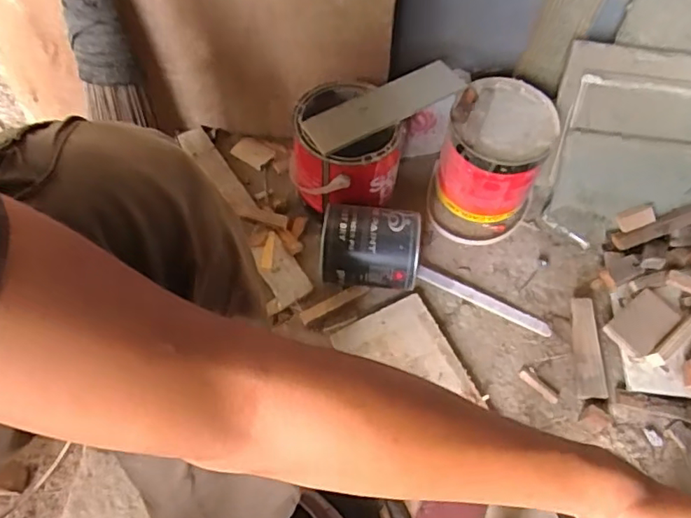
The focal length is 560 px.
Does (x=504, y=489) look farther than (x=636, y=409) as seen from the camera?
No

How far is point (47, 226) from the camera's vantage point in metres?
0.218

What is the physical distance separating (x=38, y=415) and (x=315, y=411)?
111 millimetres

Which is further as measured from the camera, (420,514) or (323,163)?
(323,163)

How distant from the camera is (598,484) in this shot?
1.094ft

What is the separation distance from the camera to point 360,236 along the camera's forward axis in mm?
742

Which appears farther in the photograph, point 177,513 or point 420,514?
point 420,514

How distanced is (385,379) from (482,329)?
51.1 centimetres

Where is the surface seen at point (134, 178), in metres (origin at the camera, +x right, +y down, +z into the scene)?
(-0.101, -0.038, 0.270)

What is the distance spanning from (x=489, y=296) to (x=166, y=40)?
0.580 meters

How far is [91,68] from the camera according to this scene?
0.630m

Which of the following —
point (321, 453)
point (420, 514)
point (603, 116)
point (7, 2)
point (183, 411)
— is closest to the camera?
point (183, 411)

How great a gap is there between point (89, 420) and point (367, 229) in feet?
1.789

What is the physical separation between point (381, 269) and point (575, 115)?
363mm

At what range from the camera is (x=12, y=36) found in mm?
745

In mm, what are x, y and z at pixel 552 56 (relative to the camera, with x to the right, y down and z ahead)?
(312, -306, 818)

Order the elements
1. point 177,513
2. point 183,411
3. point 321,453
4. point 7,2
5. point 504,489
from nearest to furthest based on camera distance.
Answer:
point 183,411 → point 321,453 → point 504,489 → point 177,513 → point 7,2

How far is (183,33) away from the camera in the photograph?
77.8cm

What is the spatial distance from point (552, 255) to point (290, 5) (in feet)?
1.732

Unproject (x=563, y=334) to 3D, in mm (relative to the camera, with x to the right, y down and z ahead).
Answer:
(305, 105, 765)

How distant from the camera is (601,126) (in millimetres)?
784

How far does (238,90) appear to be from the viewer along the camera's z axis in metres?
0.856

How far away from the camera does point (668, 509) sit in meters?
0.327
